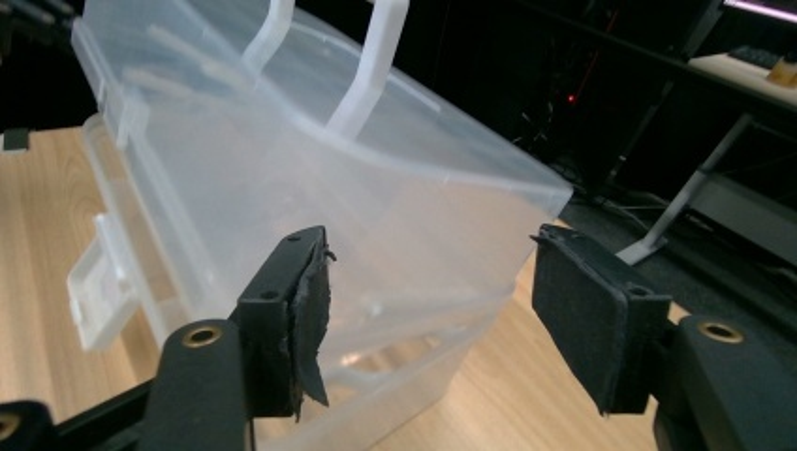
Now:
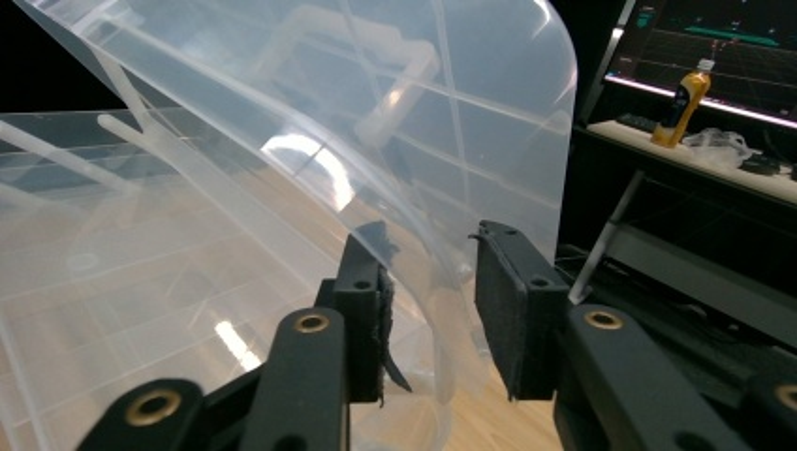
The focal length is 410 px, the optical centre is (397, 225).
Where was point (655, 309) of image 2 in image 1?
[737, 268]
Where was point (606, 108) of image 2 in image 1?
[720, 38]
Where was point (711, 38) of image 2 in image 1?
out of view
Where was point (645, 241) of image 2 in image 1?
[739, 194]
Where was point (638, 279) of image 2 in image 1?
[723, 235]
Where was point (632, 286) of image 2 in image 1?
[715, 242]
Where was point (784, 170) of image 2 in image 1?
out of view
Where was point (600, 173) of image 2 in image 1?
[699, 117]
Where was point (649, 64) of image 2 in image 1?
out of view
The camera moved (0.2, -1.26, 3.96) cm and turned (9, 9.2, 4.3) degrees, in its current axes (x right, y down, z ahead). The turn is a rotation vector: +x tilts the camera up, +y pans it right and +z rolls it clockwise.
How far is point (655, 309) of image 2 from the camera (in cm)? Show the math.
Match in image 1: (737, 268)
Lens distortion: small
Without the rotation = (737, 268) rotated by (-9, -9.2, -4.3) degrees = (648, 305)
Disparity in x = 648 - 655 = -7 px, too small to triangulate
Estimated depth: about 174.9 cm
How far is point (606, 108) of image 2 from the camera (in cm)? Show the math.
Match in image 1: (720, 38)
Lens distortion: small
Without the rotation = (720, 38) rotated by (-9, -9.2, -4.3) degrees = (601, 107)
Disparity in x = 601 - 606 = -5 px, too small to triangulate
Estimated depth: about 150.4 cm
